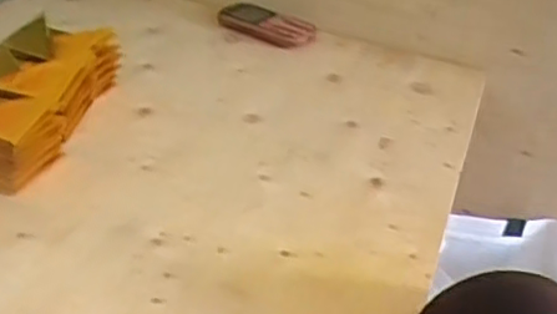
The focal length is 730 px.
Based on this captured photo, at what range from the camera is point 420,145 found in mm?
797

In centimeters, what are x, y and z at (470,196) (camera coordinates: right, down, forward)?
(28.2, 5.8, 108.7)

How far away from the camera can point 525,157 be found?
104.8cm

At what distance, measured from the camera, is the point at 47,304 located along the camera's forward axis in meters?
0.525

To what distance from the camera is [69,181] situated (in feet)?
2.143

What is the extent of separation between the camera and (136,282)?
1.825 feet

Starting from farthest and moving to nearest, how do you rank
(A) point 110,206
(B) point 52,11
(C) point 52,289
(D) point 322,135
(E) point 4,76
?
(B) point 52,11
(D) point 322,135
(E) point 4,76
(A) point 110,206
(C) point 52,289

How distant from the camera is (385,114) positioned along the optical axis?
841 mm

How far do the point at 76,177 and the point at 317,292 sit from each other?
0.811ft

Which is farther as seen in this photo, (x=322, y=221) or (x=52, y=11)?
(x=52, y=11)

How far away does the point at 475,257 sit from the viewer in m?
1.026

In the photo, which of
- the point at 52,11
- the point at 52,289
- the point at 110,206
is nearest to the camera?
the point at 52,289

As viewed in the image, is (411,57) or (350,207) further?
(411,57)

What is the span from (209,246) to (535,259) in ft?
1.981

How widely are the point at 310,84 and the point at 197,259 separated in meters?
0.352

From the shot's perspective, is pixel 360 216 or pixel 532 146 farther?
pixel 532 146

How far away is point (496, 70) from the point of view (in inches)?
39.76

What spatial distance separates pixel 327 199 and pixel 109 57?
1.028 feet

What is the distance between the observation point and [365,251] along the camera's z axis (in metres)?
0.622

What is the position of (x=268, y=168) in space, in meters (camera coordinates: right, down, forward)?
(-0.010, 0.011, 0.717)

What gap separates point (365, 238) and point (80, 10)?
1.927 feet

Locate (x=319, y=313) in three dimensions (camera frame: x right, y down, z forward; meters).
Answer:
(0.030, 0.115, 0.544)

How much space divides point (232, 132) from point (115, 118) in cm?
12.3
